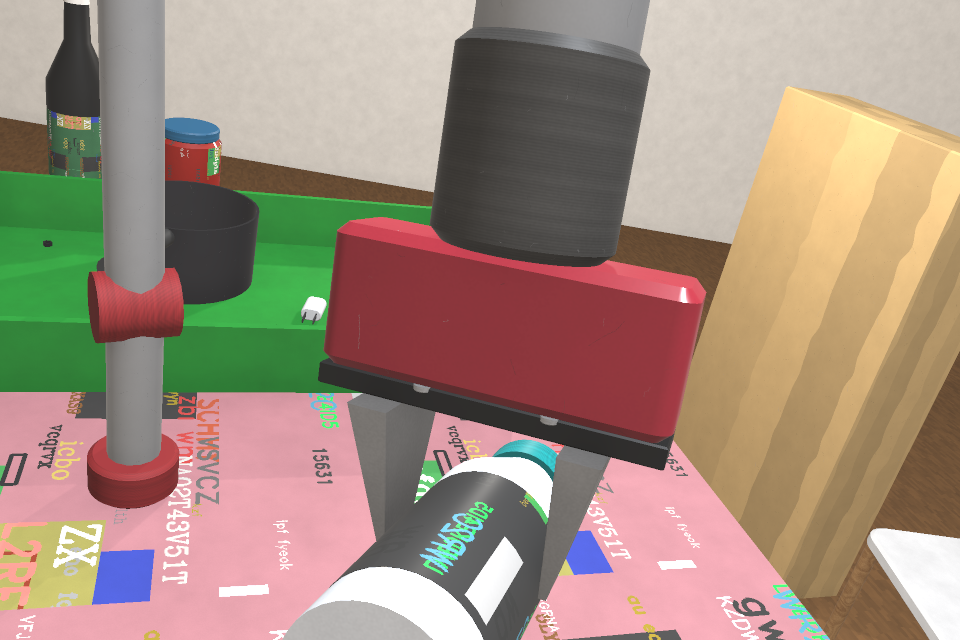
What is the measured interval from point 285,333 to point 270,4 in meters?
3.774

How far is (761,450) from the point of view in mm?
2157

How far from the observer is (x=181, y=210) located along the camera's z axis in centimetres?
108.4

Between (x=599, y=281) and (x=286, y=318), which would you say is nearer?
(x=599, y=281)

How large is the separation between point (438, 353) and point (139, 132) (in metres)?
0.431

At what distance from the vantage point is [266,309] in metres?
1.002

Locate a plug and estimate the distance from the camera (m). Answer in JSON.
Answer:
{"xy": [313, 309], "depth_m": 0.991}

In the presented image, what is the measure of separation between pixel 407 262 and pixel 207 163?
3.328 feet

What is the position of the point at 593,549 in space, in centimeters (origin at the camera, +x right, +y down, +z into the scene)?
(10.0, 20.2, 72.5)

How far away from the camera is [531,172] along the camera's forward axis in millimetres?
182

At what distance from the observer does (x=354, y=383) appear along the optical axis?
0.217 meters

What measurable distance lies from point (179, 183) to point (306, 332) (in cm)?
37.3

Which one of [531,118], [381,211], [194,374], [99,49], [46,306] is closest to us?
[531,118]

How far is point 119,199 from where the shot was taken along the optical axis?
0.567 meters

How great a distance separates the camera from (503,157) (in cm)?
18.3

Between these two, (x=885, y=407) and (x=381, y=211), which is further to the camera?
(x=885, y=407)

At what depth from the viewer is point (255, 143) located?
4.440 m

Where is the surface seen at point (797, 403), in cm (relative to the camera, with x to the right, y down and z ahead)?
(78.3, 20.6, 203.6)
